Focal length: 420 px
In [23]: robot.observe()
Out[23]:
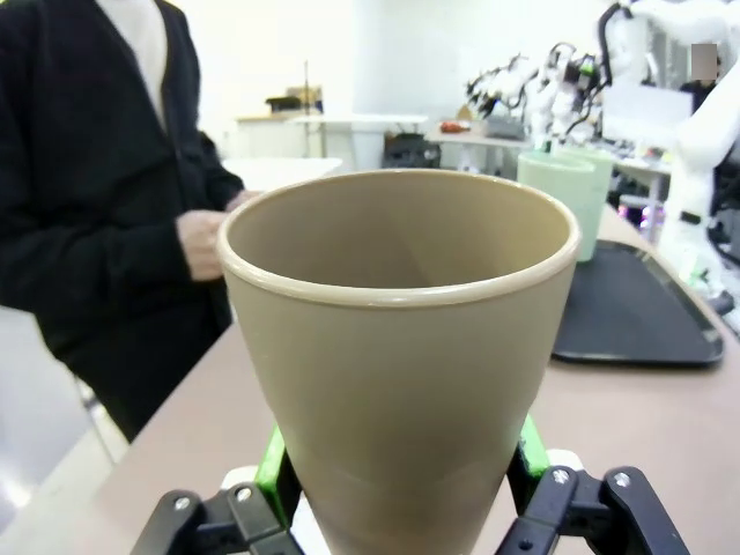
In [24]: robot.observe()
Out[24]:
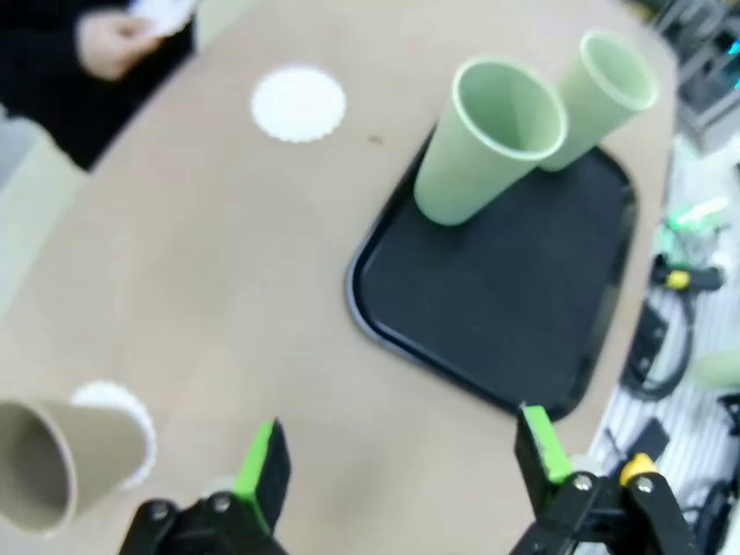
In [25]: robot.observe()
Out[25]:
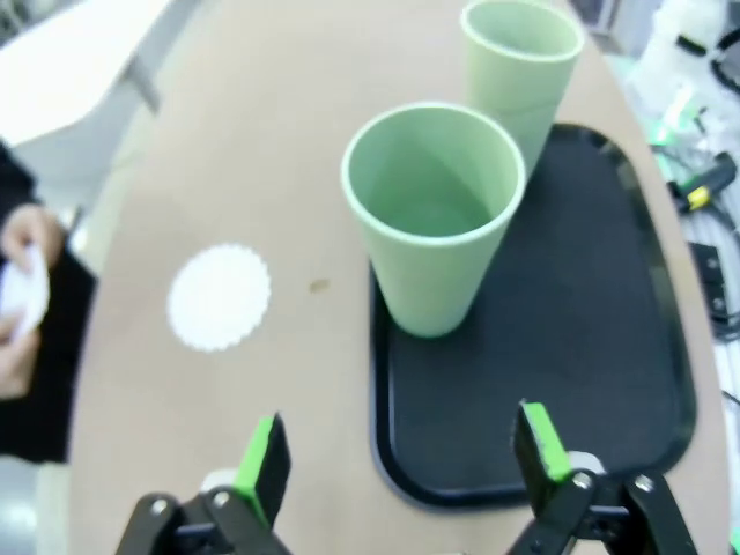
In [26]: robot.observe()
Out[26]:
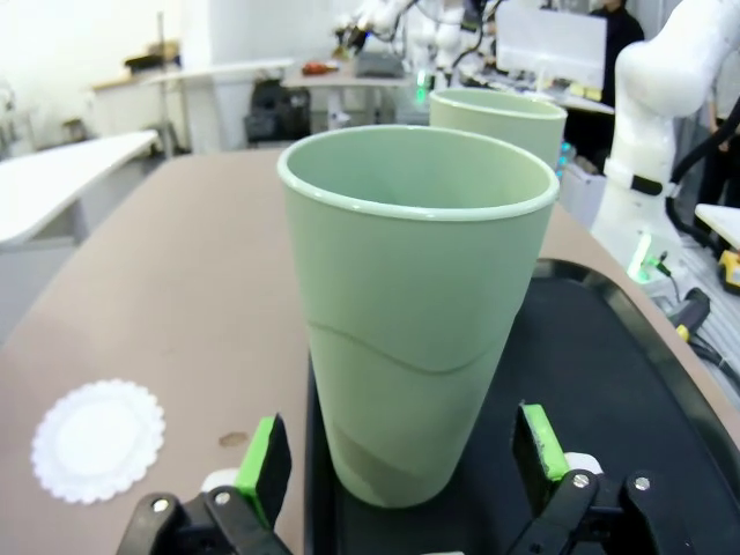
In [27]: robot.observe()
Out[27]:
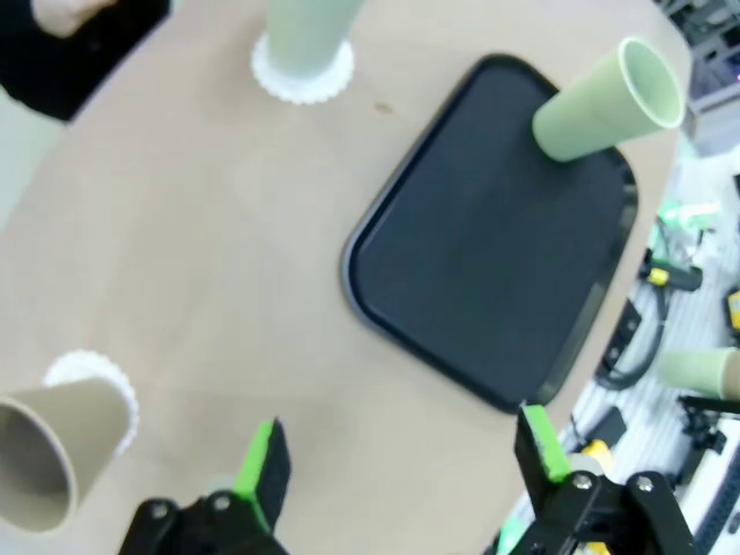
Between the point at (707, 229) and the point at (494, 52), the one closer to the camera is the point at (494, 52).
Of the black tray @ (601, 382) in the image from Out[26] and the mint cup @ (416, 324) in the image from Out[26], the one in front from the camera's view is the mint cup.
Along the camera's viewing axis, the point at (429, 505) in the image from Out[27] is 379 mm out.
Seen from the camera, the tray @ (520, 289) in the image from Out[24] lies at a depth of 403 mm.
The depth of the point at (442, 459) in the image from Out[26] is 165 mm.
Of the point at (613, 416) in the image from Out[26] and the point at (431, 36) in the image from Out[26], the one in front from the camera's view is the point at (613, 416) in the image from Out[26].
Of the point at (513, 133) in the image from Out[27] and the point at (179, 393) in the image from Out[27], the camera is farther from the point at (513, 133) in the image from Out[27].
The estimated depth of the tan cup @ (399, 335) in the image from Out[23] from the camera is 61 mm.
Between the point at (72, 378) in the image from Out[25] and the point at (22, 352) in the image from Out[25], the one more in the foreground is the point at (22, 352) in the image from Out[25].
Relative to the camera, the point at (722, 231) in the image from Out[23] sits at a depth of 1793 mm.
